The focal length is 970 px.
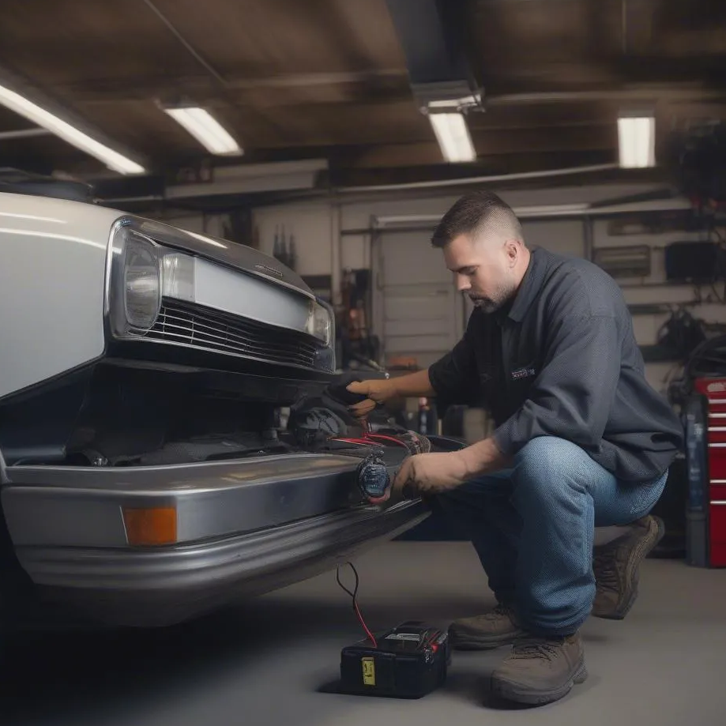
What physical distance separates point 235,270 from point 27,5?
4.00 meters

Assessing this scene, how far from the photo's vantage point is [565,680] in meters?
2.05

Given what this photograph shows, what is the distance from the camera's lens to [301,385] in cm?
253

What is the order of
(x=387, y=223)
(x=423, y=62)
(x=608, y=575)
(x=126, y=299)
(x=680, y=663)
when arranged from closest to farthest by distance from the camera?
1. (x=126, y=299)
2. (x=680, y=663)
3. (x=608, y=575)
4. (x=423, y=62)
5. (x=387, y=223)

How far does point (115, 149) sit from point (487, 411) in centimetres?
366

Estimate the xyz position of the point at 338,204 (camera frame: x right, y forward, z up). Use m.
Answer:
(-0.22, 8.64, 1.42)

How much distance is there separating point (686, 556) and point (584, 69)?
3479 mm

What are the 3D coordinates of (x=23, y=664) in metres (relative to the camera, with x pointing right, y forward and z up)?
(-0.83, 2.37, -0.74)

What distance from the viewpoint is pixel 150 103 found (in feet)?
23.3

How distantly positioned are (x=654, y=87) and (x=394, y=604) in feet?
15.9

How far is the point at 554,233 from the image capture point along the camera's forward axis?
8.17 metres

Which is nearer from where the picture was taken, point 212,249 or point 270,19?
point 212,249

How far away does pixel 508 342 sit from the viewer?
2441 millimetres

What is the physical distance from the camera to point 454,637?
252 centimetres

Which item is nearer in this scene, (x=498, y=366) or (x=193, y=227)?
(x=498, y=366)

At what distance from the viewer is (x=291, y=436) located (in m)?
2.57

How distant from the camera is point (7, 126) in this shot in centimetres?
760

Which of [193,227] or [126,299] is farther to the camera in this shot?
[193,227]

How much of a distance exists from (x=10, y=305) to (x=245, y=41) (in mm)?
4558

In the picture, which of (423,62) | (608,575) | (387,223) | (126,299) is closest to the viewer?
(126,299)

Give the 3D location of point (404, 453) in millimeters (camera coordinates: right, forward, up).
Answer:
(112, 2588, -242)

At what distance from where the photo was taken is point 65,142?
8.24m

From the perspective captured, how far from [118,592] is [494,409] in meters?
1.33
